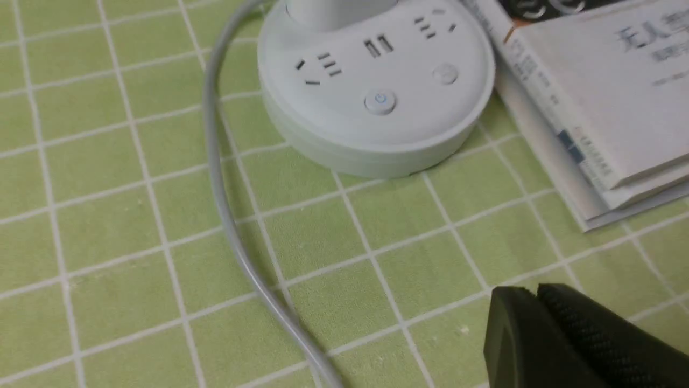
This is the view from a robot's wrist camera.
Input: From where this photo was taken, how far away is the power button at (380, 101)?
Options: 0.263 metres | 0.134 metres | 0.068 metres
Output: 0.263 metres
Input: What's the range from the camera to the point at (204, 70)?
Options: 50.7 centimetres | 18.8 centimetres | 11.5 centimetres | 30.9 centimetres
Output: 30.9 centimetres
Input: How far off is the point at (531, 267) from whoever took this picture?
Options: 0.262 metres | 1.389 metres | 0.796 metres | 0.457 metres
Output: 0.262 metres
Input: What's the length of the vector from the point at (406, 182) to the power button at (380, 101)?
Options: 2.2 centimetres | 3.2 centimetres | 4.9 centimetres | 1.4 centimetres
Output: 4.9 centimetres
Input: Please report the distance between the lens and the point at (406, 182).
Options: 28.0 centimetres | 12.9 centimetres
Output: 28.0 centimetres
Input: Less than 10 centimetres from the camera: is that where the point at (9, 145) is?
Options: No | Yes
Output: No
